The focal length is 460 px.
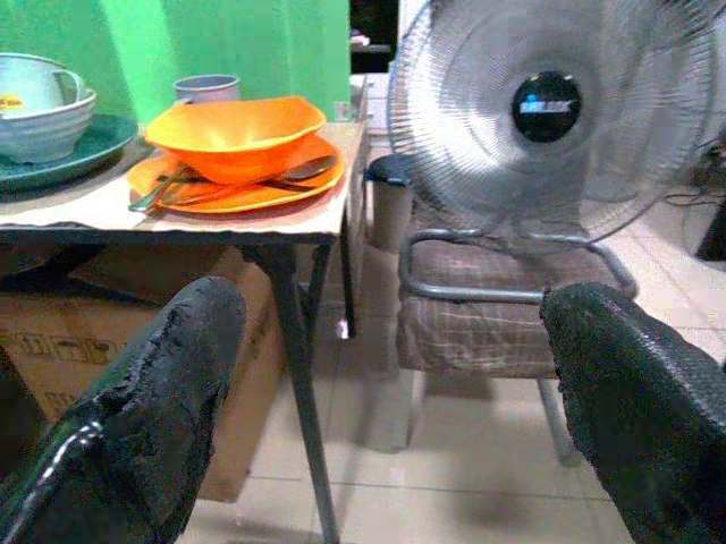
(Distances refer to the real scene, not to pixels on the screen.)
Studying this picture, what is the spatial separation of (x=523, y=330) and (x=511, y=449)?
0.347m

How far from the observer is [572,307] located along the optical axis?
0.286 ft

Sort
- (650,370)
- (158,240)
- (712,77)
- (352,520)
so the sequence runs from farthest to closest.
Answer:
(352,520) > (712,77) > (158,240) > (650,370)

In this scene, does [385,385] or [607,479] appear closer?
[607,479]

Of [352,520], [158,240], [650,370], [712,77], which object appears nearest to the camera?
[650,370]

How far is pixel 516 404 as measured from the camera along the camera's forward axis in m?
0.988

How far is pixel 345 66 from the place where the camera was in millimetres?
619

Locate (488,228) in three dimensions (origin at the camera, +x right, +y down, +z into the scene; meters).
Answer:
(0.209, -0.066, 0.761)

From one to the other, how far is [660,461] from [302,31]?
2.142 feet

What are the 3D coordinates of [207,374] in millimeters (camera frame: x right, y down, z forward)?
(-27, 19, 79)

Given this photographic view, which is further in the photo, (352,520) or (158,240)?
(352,520)

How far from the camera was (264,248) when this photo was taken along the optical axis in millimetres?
447

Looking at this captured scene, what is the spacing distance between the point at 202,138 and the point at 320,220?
0.210 meters

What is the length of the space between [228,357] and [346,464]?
0.891 meters

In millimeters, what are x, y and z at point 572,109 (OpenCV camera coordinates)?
(274, -208, 595)

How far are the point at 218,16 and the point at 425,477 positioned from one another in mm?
846

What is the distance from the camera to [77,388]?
28.63 inches

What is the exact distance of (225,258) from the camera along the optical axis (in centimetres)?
73.4

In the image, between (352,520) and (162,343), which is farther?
(352,520)

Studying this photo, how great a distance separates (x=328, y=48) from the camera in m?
0.611

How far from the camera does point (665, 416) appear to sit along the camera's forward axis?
0.063 metres

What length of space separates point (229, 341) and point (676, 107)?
704 mm

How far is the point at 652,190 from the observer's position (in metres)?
0.627
